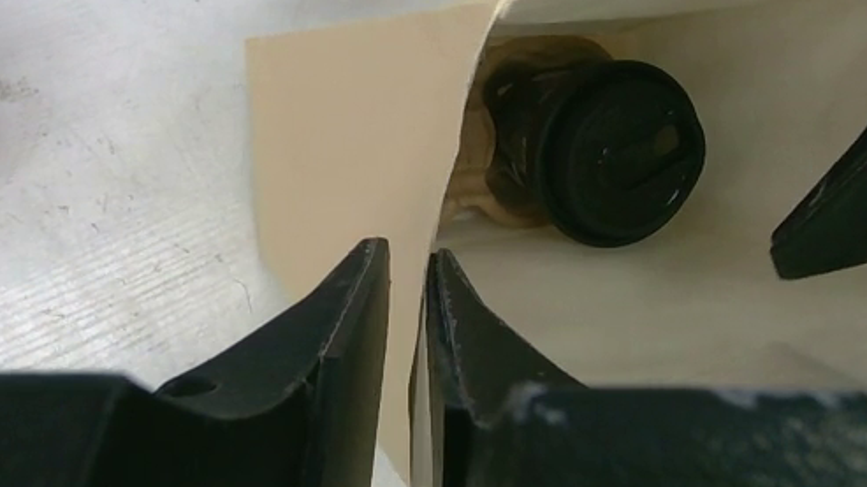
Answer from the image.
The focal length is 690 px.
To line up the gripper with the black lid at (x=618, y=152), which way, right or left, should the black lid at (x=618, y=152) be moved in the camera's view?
Left.

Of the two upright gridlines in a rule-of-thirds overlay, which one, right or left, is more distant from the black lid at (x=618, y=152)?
Left.

